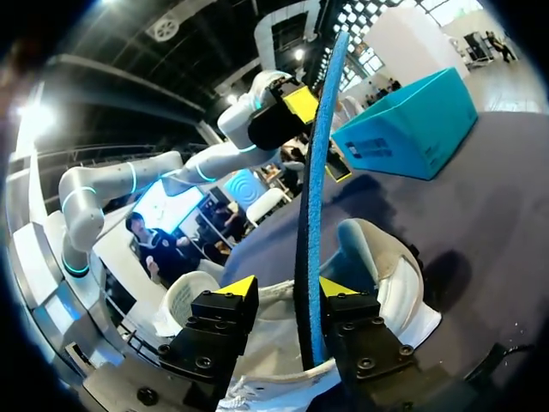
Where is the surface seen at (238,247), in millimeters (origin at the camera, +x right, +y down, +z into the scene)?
(-235, 177, 840)

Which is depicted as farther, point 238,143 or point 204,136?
point 204,136

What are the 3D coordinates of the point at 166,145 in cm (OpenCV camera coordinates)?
(-412.5, -225.8, 493.0)

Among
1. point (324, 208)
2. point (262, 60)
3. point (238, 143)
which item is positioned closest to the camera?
point (238, 143)

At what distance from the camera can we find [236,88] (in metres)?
5.148

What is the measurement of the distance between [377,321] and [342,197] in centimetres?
41.3

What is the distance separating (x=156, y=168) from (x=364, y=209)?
0.629m

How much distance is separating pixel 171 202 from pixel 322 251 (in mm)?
2069

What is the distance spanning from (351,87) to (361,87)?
44.0cm

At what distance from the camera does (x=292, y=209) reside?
2.322 feet

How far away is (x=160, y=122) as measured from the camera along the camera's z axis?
158.14 inches

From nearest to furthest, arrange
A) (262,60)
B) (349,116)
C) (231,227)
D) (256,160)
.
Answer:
(256,160)
(349,116)
(231,227)
(262,60)

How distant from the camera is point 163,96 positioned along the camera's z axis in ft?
10.974

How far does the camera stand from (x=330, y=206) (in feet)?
1.549

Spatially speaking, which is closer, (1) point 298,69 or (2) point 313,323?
(2) point 313,323

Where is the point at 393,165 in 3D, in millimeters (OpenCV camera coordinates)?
(228, -98, 329)

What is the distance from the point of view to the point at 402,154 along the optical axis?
27.3 centimetres

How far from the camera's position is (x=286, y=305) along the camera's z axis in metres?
0.138

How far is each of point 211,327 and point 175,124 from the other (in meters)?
6.494

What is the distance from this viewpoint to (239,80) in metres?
4.879

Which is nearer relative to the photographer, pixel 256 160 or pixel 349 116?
pixel 256 160

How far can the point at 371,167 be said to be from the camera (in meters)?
0.444

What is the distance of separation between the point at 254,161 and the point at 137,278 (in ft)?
9.758
